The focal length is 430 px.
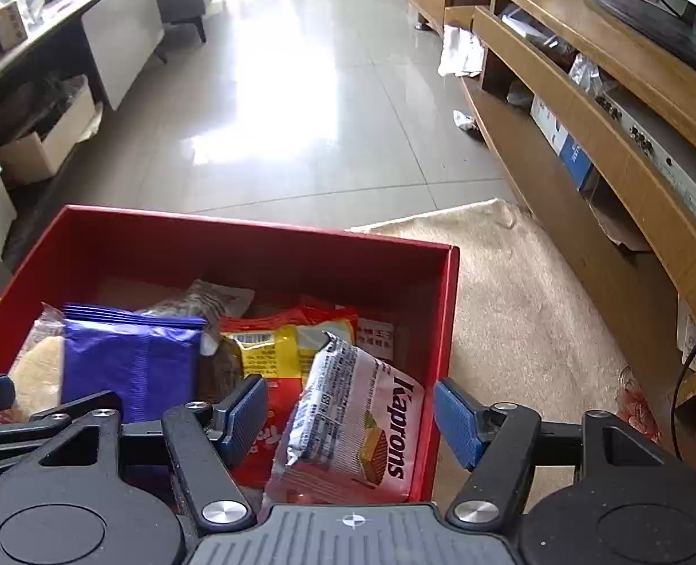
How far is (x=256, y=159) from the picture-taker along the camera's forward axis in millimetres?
837

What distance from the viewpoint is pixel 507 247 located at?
297 millimetres

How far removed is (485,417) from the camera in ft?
0.31

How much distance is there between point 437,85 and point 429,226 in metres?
0.89

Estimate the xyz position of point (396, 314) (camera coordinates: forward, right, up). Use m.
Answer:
(0.255, 0.029, -0.019)

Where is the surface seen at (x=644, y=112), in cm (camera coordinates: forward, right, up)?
(36.3, 32.9, 19.1)

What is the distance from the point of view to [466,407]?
0.10 m

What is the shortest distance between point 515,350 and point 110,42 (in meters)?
1.07

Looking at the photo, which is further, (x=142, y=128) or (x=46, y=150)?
(x=142, y=128)

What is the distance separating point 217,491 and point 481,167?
2.711 feet

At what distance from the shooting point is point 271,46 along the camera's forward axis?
1261mm

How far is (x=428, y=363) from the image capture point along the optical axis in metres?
0.21

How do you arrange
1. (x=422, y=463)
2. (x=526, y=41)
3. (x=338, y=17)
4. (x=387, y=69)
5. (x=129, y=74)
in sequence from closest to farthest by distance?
(x=422, y=463) < (x=526, y=41) < (x=129, y=74) < (x=387, y=69) < (x=338, y=17)

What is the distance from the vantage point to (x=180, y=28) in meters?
1.50

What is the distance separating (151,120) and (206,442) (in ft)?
3.69

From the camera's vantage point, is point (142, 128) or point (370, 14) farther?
point (370, 14)

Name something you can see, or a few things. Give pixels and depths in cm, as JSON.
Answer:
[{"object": "beige cloth", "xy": [519, 313], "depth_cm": 26.3}, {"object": "white wafer pack", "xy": [360, 425], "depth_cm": 17.2}]

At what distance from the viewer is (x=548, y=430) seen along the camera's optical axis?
8.6 cm
